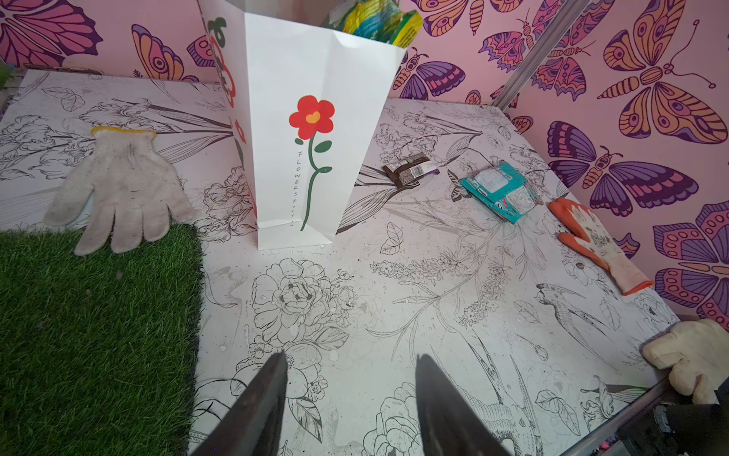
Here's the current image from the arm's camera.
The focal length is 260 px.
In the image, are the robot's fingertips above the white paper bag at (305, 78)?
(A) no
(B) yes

(A) no

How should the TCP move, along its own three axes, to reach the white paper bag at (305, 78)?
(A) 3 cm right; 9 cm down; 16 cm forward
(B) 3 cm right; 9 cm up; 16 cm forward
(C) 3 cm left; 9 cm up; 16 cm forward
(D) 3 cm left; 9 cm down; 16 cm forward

(C) 3 cm left; 9 cm up; 16 cm forward

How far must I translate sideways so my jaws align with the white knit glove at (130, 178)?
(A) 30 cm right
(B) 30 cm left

(B) 30 cm left

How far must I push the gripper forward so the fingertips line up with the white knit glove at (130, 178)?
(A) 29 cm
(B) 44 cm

(A) 29 cm

